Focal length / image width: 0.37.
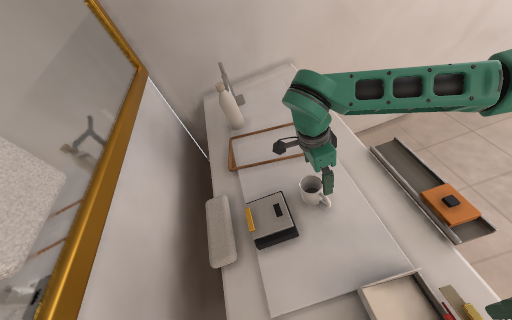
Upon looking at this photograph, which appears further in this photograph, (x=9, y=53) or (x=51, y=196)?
(x=9, y=53)

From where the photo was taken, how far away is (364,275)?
1.514 ft

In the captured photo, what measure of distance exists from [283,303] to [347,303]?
14.1 cm

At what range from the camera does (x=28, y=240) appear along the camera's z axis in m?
0.283

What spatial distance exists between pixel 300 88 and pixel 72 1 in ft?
2.753

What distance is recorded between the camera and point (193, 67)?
1.080 meters

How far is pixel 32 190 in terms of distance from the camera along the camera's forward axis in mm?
309

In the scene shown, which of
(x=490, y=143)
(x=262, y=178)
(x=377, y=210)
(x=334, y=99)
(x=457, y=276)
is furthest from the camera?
(x=490, y=143)

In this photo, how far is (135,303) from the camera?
0.503m

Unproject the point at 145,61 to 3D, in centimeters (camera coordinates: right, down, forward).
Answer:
(-54.9, -49.0, 100.8)

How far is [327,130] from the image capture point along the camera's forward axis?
1.326 ft

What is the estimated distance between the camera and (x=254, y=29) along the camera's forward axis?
1018 millimetres

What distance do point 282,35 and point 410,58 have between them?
0.932 m

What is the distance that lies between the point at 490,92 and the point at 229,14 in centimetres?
99.8

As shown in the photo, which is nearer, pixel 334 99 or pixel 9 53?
pixel 334 99

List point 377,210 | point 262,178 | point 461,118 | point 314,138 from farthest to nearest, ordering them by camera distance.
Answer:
1. point 461,118
2. point 262,178
3. point 377,210
4. point 314,138

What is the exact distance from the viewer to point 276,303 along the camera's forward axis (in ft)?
1.557

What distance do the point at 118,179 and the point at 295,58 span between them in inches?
42.11

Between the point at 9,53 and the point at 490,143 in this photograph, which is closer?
the point at 9,53

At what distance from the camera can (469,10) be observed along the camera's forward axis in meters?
1.206

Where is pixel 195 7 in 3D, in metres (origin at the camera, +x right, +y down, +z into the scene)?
(-0.269, -0.679, 0.903)

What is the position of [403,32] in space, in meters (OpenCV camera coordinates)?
(0.879, -0.760, 1.210)

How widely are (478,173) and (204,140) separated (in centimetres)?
181.1
